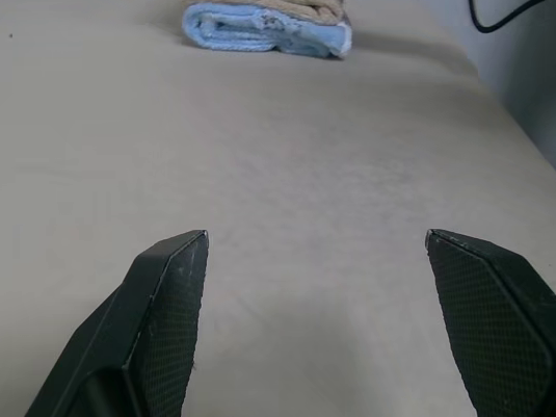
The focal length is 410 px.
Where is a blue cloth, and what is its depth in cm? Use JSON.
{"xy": [229, 27], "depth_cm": 39.1}
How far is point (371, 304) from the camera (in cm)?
15.8
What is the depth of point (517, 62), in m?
0.791
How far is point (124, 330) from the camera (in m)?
0.063
